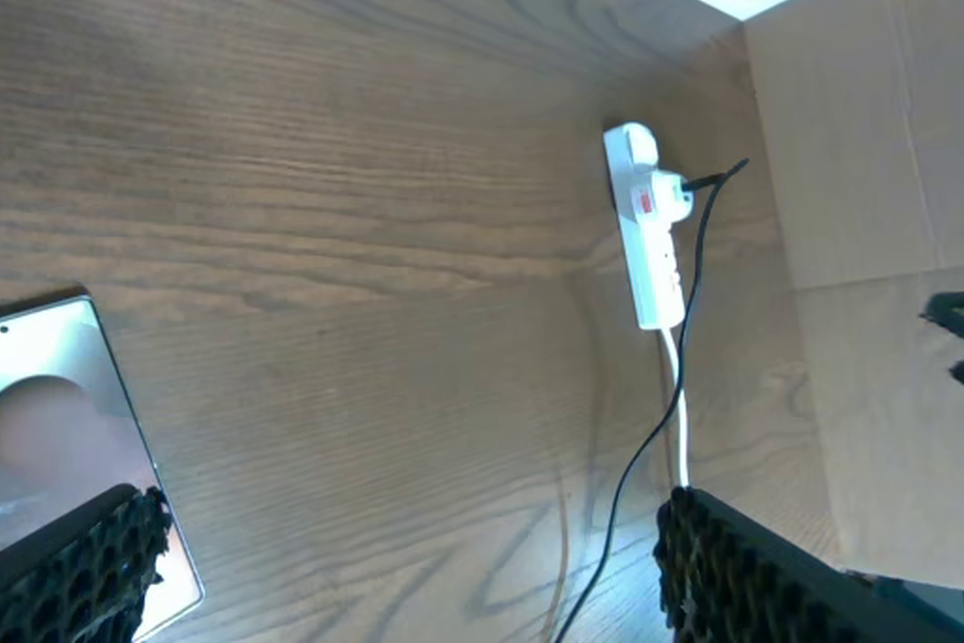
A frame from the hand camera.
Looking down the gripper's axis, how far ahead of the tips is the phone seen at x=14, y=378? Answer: 6.1 inches
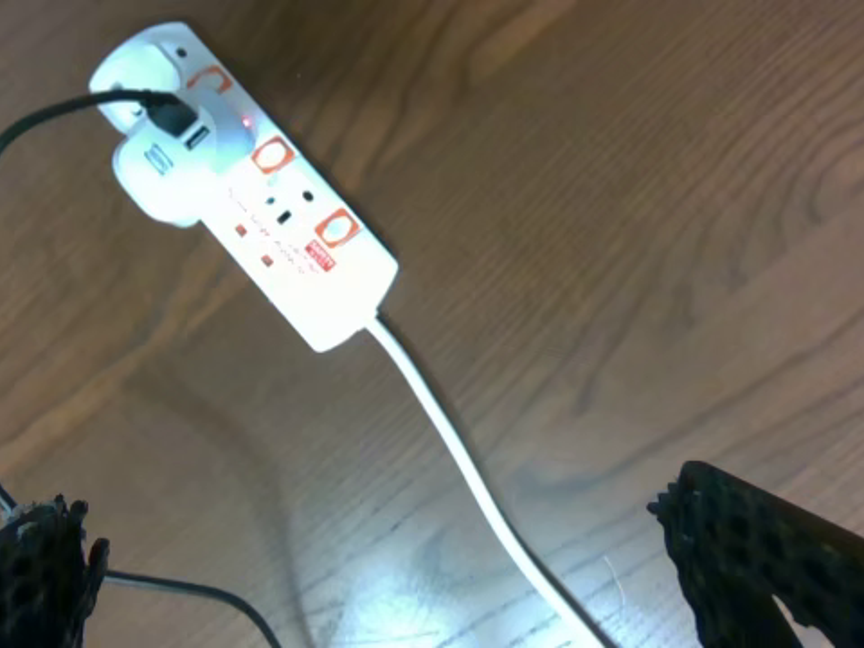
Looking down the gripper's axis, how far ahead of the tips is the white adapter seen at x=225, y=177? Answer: 9.1 inches
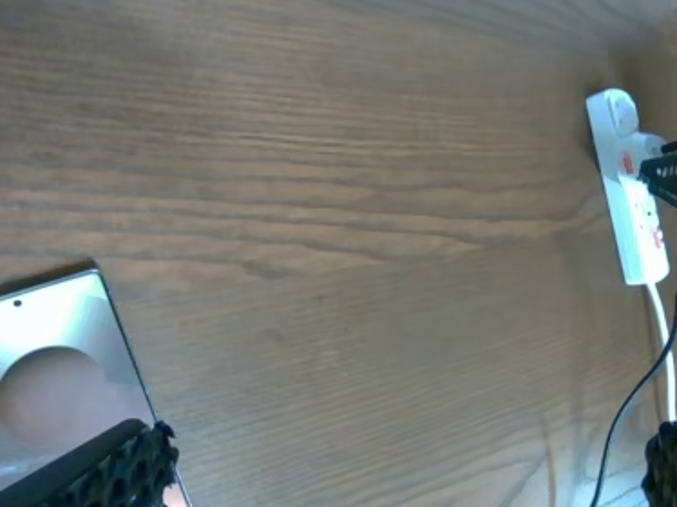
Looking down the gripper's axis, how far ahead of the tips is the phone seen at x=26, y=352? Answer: 5.9 inches
